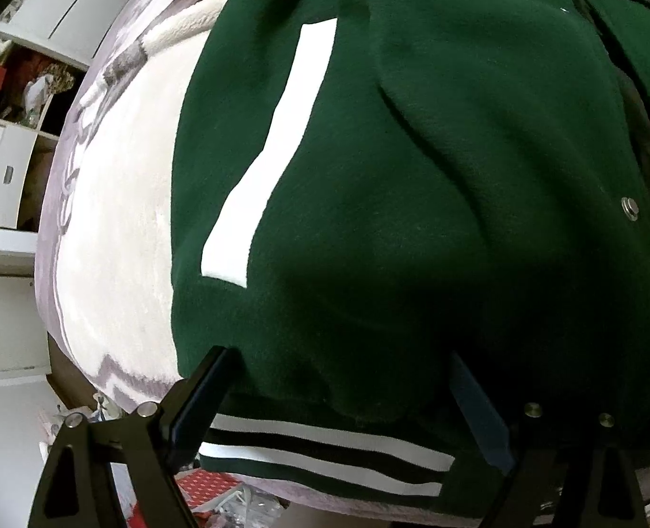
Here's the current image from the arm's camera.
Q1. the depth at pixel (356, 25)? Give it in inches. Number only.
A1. 4.1

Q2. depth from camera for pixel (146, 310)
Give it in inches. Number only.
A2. 5.9

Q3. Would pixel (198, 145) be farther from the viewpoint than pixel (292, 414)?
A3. yep

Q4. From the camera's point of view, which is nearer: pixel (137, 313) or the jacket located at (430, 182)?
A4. jacket located at (430, 182)

